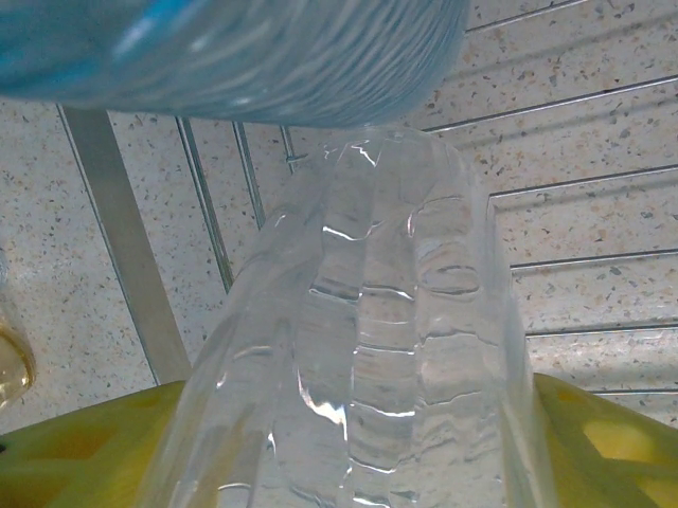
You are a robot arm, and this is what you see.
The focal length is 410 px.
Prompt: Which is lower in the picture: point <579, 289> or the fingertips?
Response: the fingertips

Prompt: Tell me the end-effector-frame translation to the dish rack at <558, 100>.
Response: right: 8.6 centimetres, up: 5.3 centimetres, forward: 11.0 centimetres

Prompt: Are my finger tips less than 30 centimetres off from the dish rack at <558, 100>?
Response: yes

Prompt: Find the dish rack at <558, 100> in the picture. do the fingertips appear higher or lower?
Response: lower

